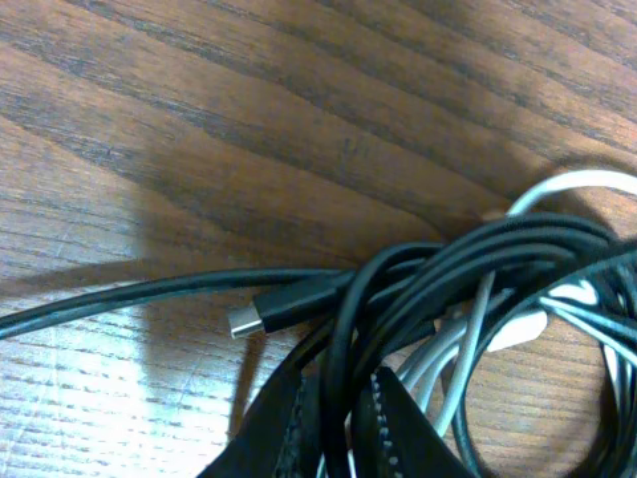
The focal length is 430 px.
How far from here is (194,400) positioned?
0.110 m

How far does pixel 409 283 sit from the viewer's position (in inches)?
4.08

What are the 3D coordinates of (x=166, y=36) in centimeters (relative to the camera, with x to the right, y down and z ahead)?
(-3.4, -4.6, 9.8)

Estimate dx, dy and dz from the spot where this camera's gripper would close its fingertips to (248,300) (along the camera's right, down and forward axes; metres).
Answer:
(-0.021, -0.018, 0.014)

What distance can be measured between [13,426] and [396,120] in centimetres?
11.8

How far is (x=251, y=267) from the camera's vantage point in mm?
108

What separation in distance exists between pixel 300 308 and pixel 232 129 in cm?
4.6

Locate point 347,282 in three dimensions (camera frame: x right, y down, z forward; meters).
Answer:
(0.007, 0.011, 0.106)

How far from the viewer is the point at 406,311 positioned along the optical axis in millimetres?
101

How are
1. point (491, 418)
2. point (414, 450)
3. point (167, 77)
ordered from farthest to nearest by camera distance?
point (491, 418) → point (167, 77) → point (414, 450)

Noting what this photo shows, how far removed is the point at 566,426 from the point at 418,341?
0.064 meters

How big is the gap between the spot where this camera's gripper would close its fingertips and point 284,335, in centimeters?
2.2

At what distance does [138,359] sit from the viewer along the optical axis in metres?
0.107

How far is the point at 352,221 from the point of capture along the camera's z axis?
110 mm

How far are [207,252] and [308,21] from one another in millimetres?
60

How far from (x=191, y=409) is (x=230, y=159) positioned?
2.50 inches

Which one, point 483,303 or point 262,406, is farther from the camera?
point 483,303

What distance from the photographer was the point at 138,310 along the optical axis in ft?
0.345

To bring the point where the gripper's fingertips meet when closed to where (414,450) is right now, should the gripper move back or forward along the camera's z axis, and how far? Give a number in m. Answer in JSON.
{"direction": "back", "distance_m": 0.034}

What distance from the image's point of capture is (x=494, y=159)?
11.4 centimetres

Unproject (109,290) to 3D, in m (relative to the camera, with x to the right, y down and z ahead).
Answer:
(-0.049, 0.012, 0.102)

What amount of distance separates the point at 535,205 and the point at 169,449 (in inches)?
4.62

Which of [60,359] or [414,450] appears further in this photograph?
[60,359]

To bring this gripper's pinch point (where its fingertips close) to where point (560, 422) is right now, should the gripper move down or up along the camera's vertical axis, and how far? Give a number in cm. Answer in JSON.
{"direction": "down", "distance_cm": 2.3}

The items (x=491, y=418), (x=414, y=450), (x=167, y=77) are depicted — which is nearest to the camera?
(x=414, y=450)

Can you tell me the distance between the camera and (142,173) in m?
0.101

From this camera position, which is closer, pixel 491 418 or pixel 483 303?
pixel 483 303
